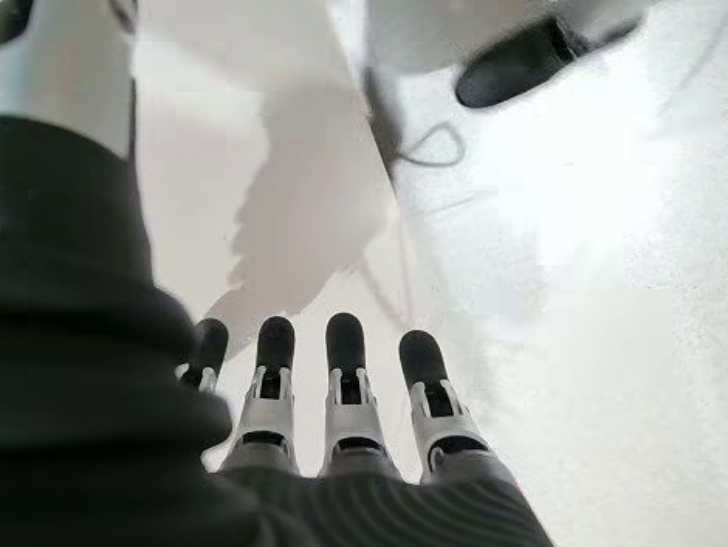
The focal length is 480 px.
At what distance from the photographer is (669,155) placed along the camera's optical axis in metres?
0.557

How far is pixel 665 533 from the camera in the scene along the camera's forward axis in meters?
0.641

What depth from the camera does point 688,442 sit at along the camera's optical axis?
0.622 m

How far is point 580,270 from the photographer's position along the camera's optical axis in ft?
1.958

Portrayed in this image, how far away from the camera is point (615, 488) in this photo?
0.635 m

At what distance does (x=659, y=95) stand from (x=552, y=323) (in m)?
0.262

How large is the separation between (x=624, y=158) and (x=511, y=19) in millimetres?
190

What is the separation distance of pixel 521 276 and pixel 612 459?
229mm

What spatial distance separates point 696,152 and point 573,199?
115 millimetres

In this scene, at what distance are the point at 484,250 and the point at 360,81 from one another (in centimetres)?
24.9

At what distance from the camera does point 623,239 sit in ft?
1.914

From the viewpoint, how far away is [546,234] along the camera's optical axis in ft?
1.944

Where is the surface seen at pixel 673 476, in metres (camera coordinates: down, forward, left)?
(0.221, 0.630, -0.335)

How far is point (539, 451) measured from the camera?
637mm

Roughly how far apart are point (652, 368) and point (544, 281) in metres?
0.143

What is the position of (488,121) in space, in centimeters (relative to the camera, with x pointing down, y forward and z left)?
(-17.3, 56.9, -13.8)

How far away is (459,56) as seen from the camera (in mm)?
553

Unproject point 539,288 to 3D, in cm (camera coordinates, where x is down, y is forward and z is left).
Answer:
(1.5, 60.7, -19.8)
